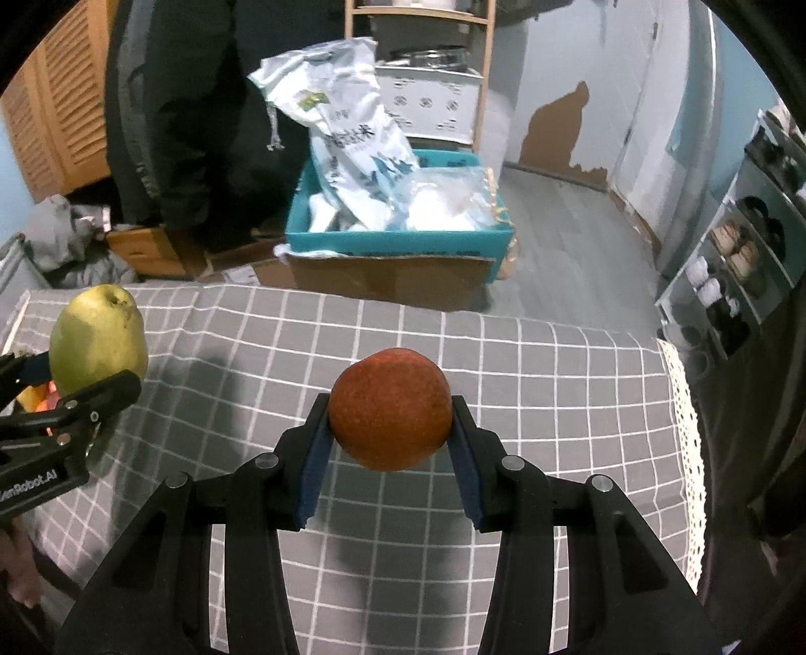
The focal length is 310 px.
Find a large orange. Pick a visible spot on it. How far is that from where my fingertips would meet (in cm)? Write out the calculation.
Where the fingertips would meet: at (392, 411), depth ≈ 12.9 cm
Large orange: at (390, 403), depth ≈ 9.0 cm
Forward = object depth − fingertip depth = 9.0 − 12.9 = -3.9 cm
Right of the fingertips ≈ -0.1 cm
Down from the fingertips ≈ -1.3 cm
Straight-line distance = √(forward² + right² + down²) = √((-3.9)² + (-0.1)² + (-1.3)²) = 4.1 cm
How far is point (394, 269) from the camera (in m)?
0.485
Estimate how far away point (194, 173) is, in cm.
44.0
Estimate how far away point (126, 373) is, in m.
0.118
